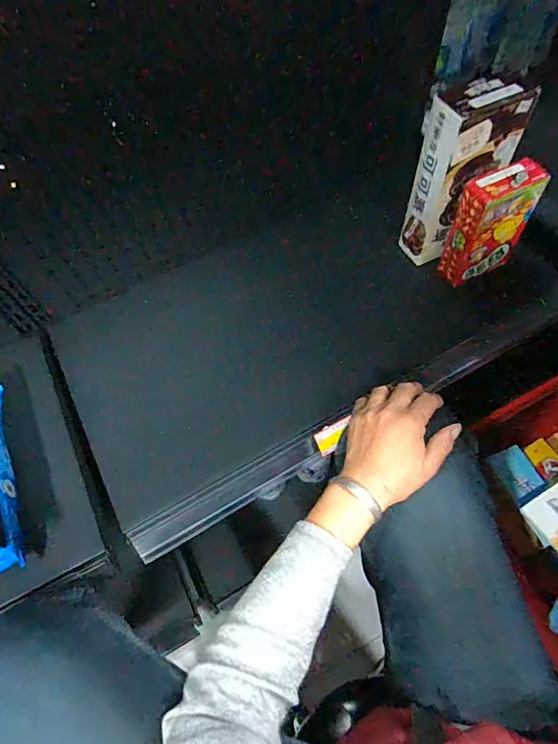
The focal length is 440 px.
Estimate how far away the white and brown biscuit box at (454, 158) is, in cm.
58.0
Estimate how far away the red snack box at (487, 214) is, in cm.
59.2
